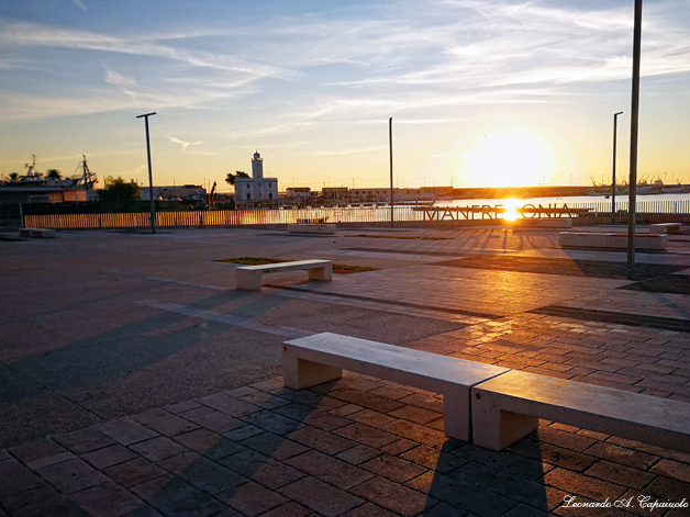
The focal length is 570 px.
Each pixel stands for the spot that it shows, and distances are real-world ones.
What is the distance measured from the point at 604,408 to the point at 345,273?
1057 centimetres

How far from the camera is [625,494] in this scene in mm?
3598

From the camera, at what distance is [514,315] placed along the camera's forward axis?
9.07 m

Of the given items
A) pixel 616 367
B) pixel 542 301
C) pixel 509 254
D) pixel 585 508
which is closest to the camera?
pixel 585 508

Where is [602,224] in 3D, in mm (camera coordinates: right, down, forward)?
(15896, -2099, 35468)

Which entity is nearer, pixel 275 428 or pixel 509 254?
pixel 275 428

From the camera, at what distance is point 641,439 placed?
362cm

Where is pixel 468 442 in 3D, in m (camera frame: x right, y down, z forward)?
(0.96, 1.43, 4.44)

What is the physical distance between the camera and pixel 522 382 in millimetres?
4499

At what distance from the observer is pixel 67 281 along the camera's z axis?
1383 centimetres

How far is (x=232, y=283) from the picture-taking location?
42.3 ft

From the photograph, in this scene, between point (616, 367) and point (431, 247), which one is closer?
point (616, 367)

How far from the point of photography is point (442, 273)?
556 inches

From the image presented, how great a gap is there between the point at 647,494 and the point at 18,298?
461 inches

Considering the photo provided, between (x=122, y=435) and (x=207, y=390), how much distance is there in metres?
1.18

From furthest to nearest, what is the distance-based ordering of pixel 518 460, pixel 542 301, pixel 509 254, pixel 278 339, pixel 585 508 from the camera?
pixel 509 254
pixel 542 301
pixel 278 339
pixel 518 460
pixel 585 508

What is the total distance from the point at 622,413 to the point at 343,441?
6.55 ft

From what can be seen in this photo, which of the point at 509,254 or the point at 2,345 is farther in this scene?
the point at 509,254

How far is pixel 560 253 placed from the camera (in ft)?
60.4

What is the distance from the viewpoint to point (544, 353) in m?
6.78

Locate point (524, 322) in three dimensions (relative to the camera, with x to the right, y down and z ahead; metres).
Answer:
(2.69, 0.96, 8.61)

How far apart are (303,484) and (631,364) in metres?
4.21

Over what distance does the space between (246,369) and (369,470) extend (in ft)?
9.07
